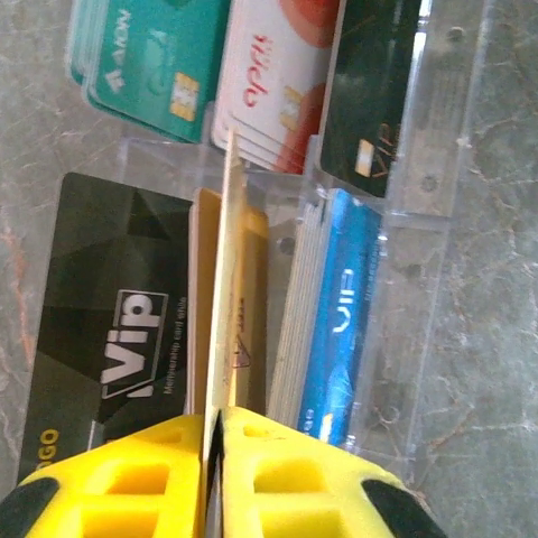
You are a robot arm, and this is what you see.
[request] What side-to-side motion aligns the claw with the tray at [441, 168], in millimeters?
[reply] 95mm to the right.
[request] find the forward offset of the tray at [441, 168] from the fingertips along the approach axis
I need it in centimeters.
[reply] Around 11.5cm.
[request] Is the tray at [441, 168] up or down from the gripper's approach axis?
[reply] Up.
